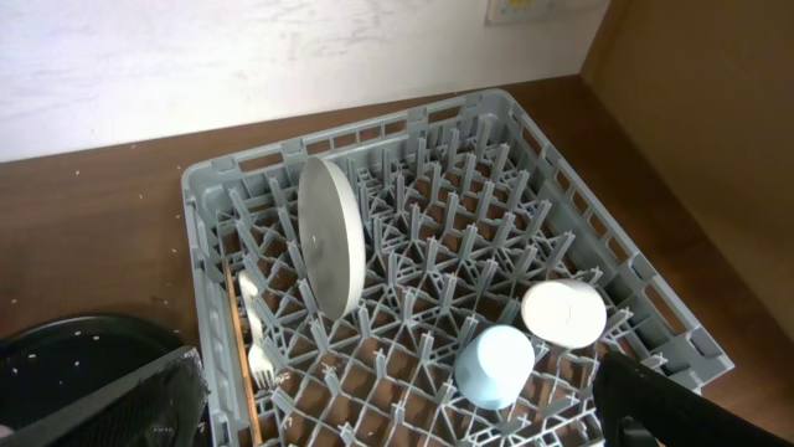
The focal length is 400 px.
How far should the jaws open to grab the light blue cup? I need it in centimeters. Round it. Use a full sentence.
A gripper closing on the light blue cup needs an opening of about 7 centimeters.
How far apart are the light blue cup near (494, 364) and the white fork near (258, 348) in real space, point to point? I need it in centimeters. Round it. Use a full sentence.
A string stretched from the light blue cup to the white fork would measure 27 centimeters.
